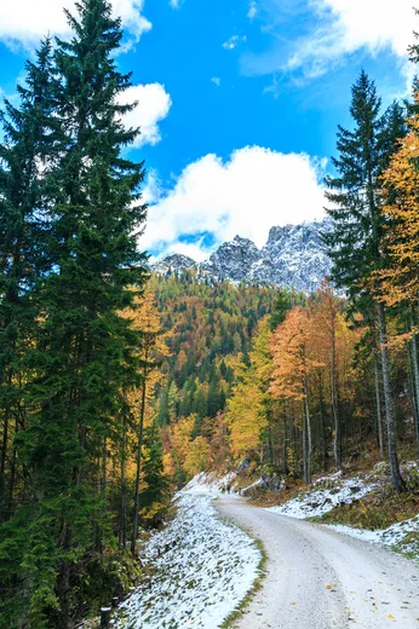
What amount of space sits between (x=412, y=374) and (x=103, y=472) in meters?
20.5

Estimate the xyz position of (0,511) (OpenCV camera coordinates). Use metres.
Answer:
(-6.53, 6.17, 11.84)

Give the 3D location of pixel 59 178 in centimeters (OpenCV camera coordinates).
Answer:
(-479, -436, 1218)

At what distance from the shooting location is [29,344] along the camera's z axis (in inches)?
508

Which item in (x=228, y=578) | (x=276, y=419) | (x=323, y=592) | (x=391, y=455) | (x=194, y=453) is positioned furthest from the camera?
(x=194, y=453)

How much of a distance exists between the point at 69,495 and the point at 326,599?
20.5 ft

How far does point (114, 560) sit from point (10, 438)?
6.15m

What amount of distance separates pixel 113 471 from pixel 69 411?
9726 mm

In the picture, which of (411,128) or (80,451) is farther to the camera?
(411,128)

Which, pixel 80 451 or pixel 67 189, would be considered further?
pixel 67 189

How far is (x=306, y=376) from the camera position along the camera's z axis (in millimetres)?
26576

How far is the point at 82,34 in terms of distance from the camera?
14842 millimetres

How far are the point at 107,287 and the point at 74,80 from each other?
8810 millimetres

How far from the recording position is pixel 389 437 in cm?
1578

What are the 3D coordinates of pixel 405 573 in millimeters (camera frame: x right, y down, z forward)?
(4416, 5866, 8371)

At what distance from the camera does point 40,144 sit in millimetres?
14167

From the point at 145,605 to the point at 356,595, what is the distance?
630cm

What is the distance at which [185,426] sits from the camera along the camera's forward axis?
73307mm

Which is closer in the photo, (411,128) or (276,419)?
(411,128)

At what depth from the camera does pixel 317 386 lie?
102ft

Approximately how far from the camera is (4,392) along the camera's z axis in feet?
33.8

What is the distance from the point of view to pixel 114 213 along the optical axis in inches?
461

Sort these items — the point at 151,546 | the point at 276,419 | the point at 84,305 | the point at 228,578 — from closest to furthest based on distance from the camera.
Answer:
the point at 228,578 → the point at 84,305 → the point at 151,546 → the point at 276,419
